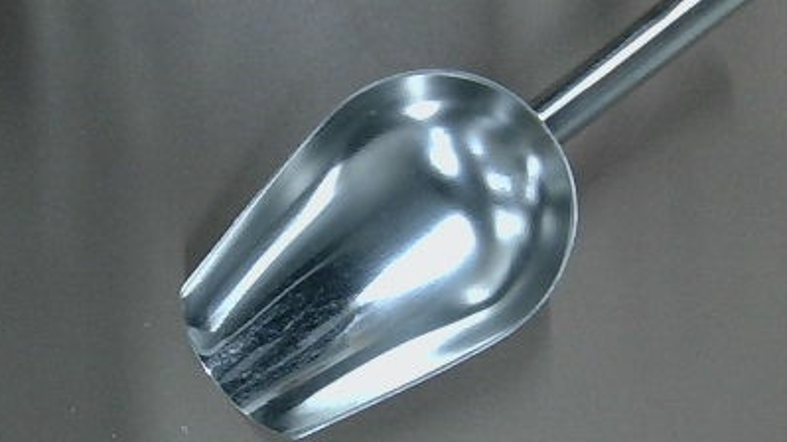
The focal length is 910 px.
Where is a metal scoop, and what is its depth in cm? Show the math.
Location: (387, 251)
Edges: (413, 74), (575, 236)
Size in the image = √((575 − 413)² + (236 − 74)²) = 229 px
Real size ≈ 7.8 cm
Distance = focal length × real size / size in the image = 910 × 7.8 / 229 = 31.0 cm
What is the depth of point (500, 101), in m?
0.304
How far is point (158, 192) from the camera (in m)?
0.351
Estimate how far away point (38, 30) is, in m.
0.350
